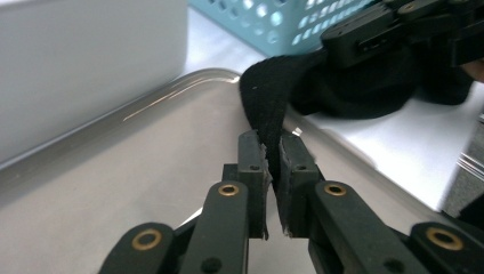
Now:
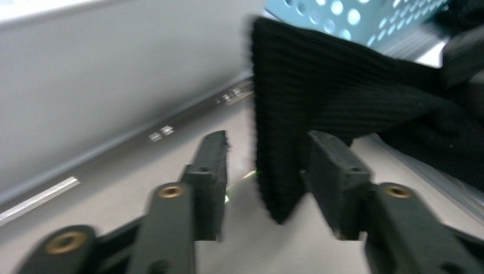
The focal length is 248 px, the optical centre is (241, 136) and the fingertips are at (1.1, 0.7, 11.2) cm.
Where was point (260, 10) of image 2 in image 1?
[188, 9]
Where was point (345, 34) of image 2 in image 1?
[271, 36]
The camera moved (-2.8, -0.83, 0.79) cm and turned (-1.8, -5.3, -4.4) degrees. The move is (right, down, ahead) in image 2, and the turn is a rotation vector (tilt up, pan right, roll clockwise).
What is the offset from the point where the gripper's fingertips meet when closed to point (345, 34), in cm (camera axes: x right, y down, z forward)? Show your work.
Same point in image 1: (271, 36)
Lens distortion: small
With the camera's turn undone = (271, 36) rotated by (1.8, 5.3, 4.4) degrees = (303, 29)
Shift in x = 303 − 345 = -42 px
Pixels from centre = 303 − 241 = 62 px
Depth = (focal length × move right − pixels from centre × move ahead) ÷ shift = (248 × (-2.8) − 62 × 0.79) ÷ (-42) = (-694.4 − 48.98) ÷ (-42) = -743.38 ÷ (-42) = 17.7 cm
Right of the camera = (x − centre x) × depth ÷ focal length = (345 − 241) × 17.7 ÷ 248 = 7.4 cm
Down from the camera = (y − centre y) × depth ÷ focal length = (34 − 136) × 17.7 ÷ 248 = -7.3 cm
Offset = (right, down, depth) − fingertips = (7.4, -7.3, 17.7) − (1.1, 0.7, 11.2) = (6.3, -8.0, 6.5) cm
Would closing now pinch that exact spot? no
